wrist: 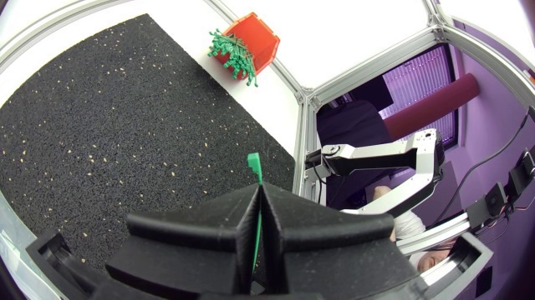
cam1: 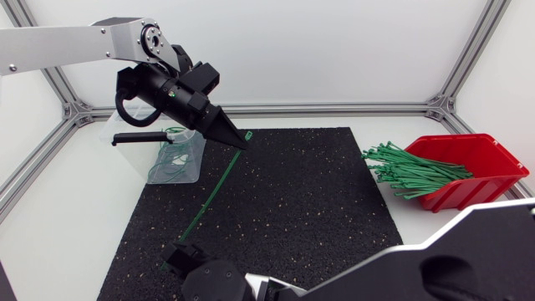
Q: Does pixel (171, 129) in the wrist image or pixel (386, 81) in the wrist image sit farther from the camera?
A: pixel (386, 81) in the wrist image
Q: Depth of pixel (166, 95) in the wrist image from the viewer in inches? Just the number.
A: 12.4
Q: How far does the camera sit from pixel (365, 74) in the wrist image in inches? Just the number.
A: 26.4
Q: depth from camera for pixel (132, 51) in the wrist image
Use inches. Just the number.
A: 11.1
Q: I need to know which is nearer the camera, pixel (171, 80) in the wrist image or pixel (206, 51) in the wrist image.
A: pixel (171, 80) in the wrist image
